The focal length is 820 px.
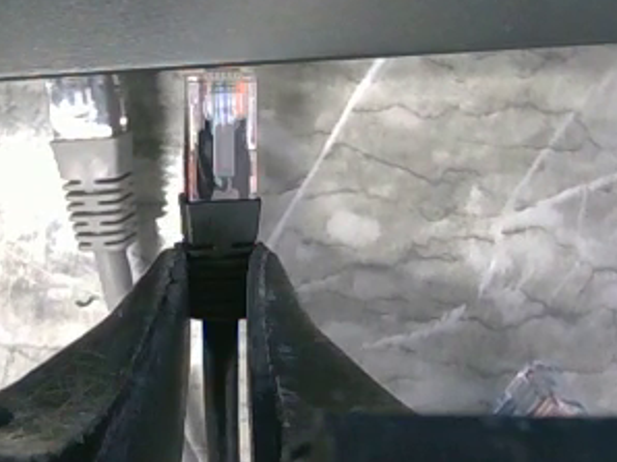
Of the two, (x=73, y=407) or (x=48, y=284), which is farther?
(x=48, y=284)

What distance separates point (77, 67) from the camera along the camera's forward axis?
132 mm

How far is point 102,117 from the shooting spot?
0.15 m

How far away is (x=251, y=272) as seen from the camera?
0.449ft

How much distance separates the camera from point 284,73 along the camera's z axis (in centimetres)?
15.4

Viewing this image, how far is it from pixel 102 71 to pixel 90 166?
24 millimetres

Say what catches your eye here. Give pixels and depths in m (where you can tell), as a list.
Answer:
- grey connector (87, 139): 0.147 m
- clear connector (220, 139)

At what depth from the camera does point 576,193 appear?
15.3 cm

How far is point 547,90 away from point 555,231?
26 millimetres

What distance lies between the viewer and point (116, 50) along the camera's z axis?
131 millimetres

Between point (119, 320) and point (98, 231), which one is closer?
point (119, 320)

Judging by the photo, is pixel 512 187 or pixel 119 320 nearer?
pixel 119 320

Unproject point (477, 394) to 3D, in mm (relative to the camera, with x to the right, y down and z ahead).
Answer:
(33, 32, 166)

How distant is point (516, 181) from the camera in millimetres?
154

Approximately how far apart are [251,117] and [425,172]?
0.04m

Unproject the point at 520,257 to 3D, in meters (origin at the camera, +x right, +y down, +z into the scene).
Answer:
(0.040, 0.005, 0.157)

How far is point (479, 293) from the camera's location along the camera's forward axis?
160 mm
